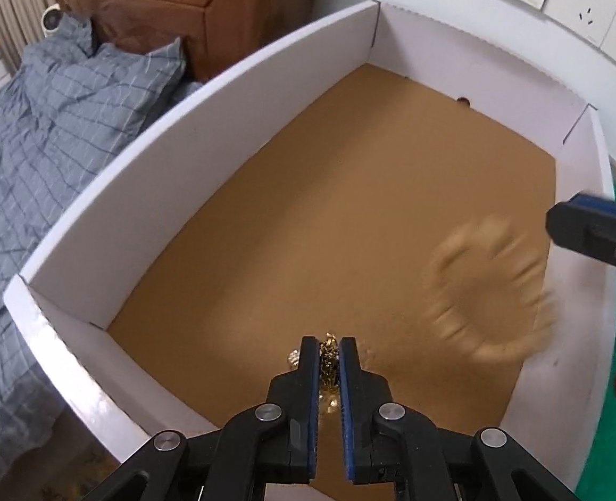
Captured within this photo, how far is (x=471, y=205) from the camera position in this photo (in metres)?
0.28

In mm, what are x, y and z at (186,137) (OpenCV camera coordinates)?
(-84, -78, 206)

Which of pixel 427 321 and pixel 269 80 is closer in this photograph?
pixel 427 321

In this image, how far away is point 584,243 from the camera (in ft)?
0.30

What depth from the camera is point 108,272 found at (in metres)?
0.20

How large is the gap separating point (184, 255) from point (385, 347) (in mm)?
166

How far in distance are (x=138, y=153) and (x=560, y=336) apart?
0.30m

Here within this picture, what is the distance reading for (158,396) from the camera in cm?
17.4

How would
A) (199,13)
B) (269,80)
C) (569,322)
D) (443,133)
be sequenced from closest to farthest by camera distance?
1. (569,322)
2. (269,80)
3. (443,133)
4. (199,13)

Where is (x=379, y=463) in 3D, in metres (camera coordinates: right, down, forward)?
(0.015, 0.047, 0.060)

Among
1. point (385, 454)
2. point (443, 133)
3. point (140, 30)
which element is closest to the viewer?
point (385, 454)

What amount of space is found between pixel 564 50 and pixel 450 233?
11.94 inches

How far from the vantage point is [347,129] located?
320mm

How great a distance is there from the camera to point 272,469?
6.3 centimetres

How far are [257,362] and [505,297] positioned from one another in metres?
0.20

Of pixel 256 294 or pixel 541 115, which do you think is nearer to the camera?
pixel 256 294

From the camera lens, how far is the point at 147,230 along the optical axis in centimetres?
22.3

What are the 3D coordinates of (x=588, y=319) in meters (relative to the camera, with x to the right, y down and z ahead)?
(0.173, 0.041, 0.144)

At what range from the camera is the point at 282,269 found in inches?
9.57

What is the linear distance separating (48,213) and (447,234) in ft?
2.54

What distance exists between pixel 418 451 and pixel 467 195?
0.909 ft

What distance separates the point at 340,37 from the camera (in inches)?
11.77

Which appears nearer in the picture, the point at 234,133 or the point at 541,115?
the point at 234,133
